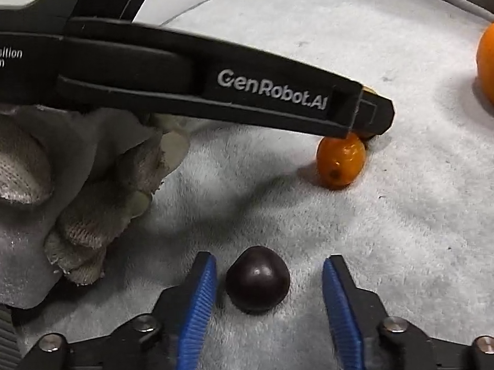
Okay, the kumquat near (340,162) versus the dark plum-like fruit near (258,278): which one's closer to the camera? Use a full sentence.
Between the dark plum-like fruit near (258,278) and the kumquat near (340,162), the nearer to the camera turns out to be the dark plum-like fruit.
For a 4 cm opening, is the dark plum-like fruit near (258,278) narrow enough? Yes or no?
yes
